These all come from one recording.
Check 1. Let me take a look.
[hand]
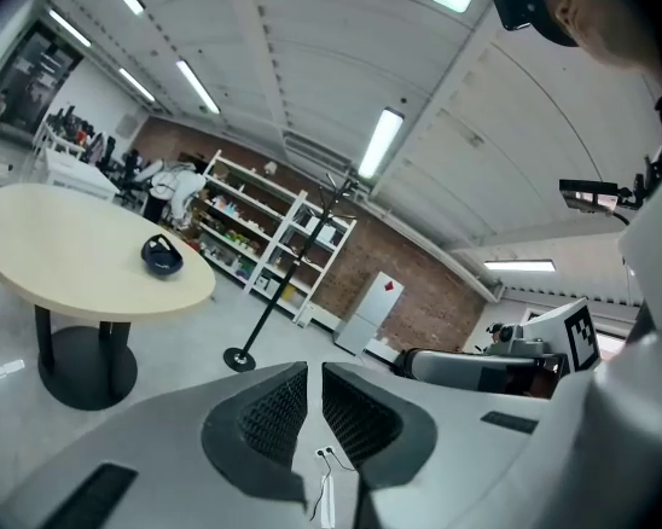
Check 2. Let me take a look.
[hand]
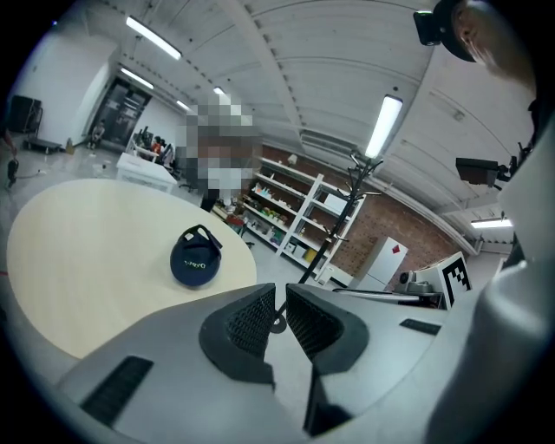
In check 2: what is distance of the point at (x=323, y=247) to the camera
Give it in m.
1.02 meters

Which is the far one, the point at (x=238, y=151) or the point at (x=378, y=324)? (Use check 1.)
the point at (x=238, y=151)

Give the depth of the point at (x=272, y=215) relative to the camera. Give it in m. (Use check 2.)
3.27 meters

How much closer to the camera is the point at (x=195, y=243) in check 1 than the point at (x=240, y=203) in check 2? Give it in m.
1.31 meters

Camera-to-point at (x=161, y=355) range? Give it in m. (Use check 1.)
0.83 meters

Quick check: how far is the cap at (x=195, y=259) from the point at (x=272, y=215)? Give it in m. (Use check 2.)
2.90 meters

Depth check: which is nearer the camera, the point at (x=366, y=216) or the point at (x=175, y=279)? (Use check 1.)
the point at (x=175, y=279)

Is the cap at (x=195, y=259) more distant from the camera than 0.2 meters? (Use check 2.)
yes

